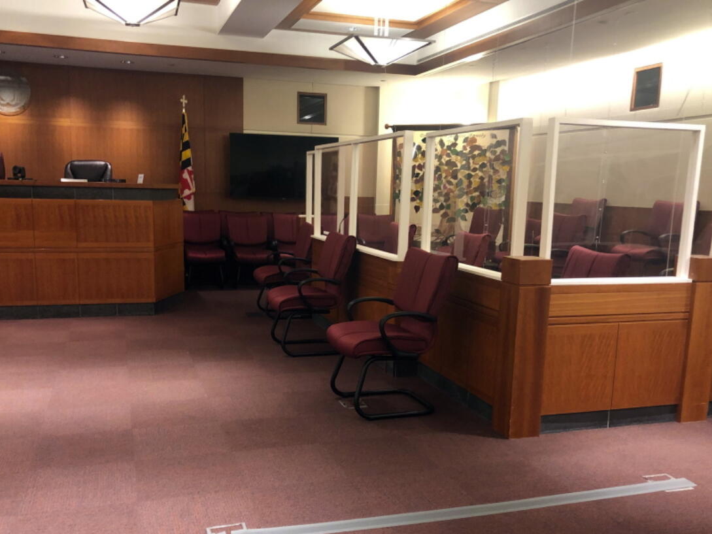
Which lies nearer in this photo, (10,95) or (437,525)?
(437,525)

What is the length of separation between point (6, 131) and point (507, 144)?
798 centimetres

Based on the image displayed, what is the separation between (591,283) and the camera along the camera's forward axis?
3466mm

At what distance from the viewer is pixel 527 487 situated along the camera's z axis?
115 inches

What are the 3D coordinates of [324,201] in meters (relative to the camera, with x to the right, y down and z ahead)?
(-0.33, -0.69, 6.40)

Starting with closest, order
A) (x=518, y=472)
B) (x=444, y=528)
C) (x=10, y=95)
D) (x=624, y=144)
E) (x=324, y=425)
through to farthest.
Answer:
(x=444, y=528) → (x=518, y=472) → (x=324, y=425) → (x=624, y=144) → (x=10, y=95)

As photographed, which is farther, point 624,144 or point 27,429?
point 624,144

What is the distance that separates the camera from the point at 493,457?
3214mm

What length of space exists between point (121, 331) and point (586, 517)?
448 cm

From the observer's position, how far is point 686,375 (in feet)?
12.2

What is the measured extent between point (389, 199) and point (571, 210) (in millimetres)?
1730

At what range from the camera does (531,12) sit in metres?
6.95

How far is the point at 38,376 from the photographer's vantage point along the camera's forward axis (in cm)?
437

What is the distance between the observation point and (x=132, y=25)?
6447mm

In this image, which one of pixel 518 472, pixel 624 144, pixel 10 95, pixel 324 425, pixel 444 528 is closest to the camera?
pixel 444 528

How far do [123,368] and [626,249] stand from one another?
4.02 m

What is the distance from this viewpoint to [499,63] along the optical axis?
331 inches

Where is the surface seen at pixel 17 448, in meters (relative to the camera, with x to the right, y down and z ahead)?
(-1.80, 0.96, 3.18)

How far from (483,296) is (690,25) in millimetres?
4376

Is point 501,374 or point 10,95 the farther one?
point 10,95

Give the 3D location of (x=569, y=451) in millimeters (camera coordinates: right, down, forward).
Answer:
(1167, 1010, 3310)

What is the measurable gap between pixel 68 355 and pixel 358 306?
2432mm

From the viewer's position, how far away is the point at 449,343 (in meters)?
4.12
